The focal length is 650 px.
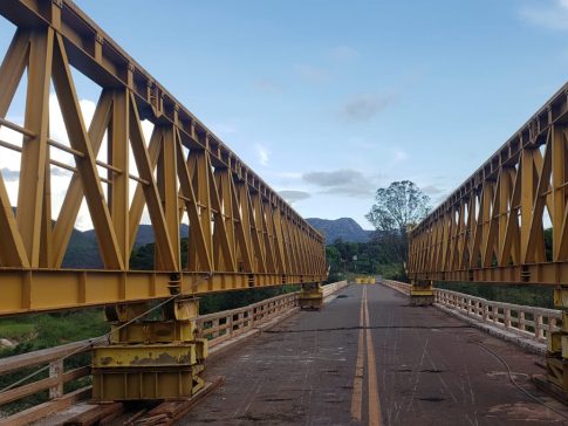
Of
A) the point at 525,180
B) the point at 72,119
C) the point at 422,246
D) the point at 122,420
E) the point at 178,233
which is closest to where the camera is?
the point at 72,119

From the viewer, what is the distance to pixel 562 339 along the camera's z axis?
1026 centimetres

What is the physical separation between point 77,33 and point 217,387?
22.9ft

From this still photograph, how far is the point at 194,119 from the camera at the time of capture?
1329 cm

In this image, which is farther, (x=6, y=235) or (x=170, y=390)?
(x=170, y=390)

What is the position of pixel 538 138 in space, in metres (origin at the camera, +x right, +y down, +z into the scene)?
(5.33, -1.56, 13.30)

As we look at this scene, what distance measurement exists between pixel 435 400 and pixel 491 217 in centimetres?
813

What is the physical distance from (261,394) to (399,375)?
332cm

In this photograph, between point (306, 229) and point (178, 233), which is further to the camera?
point (306, 229)

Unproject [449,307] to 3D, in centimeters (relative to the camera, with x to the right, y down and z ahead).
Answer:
(952, 544, 3691)

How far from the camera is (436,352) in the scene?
673 inches

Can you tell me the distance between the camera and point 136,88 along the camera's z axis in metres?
10.3

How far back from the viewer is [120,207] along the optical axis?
30.8ft

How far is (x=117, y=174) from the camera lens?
9.40 m

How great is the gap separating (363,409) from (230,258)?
6.82 m

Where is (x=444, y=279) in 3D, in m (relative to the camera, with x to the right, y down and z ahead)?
(6.80, 2.80, 27.13)

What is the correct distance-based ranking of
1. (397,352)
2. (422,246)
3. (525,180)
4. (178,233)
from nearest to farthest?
1. (178,233)
2. (525,180)
3. (397,352)
4. (422,246)

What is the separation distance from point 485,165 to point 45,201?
1368 cm

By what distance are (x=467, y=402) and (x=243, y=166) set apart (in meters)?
10.8

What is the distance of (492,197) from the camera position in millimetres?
18629

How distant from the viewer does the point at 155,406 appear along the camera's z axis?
10.7 m

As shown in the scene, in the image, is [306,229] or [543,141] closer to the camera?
[543,141]

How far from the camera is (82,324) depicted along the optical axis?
39.7 metres
